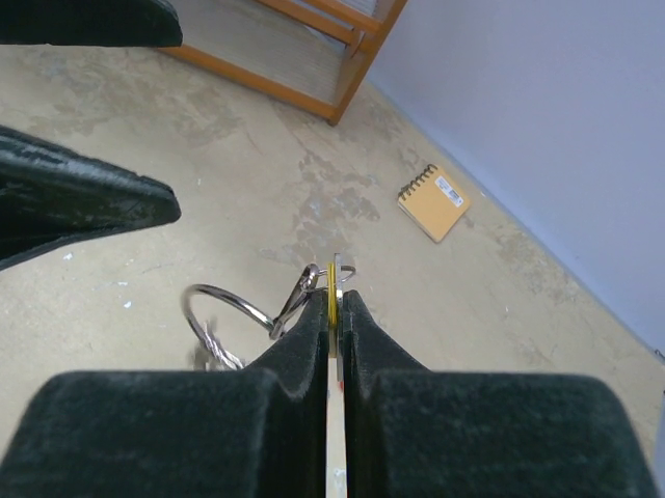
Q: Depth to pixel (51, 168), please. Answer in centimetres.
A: 8
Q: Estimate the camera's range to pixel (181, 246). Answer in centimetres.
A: 42
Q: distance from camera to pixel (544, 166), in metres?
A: 0.59
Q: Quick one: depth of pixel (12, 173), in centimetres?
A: 8
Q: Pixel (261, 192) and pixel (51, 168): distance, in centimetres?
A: 41
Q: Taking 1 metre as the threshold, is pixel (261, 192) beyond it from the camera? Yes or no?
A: No
